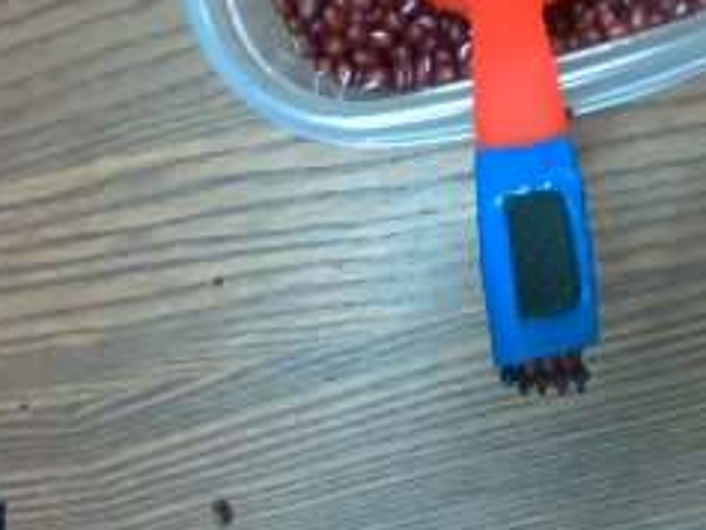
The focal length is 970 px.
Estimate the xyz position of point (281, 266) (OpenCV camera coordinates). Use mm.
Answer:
(-21, 0, 304)

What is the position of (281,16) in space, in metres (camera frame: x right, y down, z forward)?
(-0.018, -0.066, 0.254)

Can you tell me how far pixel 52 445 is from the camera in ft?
1.075

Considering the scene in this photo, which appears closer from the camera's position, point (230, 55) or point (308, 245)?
point (230, 55)

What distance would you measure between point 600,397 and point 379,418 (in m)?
0.067

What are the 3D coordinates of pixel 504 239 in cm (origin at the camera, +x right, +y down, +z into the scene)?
(3.2, -0.5, 19.9)

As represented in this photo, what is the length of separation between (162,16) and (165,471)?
14.2cm

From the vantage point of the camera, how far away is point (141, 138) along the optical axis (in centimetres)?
30.9

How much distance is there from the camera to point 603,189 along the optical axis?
280 millimetres

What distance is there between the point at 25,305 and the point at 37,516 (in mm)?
68

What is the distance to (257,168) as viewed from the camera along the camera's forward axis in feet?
0.991

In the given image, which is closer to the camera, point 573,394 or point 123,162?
point 573,394

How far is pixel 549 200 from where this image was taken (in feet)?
0.647

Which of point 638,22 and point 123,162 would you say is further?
point 123,162

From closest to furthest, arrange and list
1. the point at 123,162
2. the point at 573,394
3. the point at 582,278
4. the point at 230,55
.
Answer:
1. the point at 582,278
2. the point at 230,55
3. the point at 573,394
4. the point at 123,162

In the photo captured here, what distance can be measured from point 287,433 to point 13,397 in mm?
90

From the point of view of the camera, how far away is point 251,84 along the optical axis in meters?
0.224

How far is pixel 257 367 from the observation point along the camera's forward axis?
310 millimetres

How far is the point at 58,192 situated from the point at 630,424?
19.1 centimetres

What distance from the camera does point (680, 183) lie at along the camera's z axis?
0.275 meters

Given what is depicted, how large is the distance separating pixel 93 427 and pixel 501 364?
0.563ft

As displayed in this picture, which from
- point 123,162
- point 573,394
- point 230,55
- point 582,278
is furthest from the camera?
point 123,162

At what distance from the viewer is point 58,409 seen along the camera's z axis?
0.326 metres
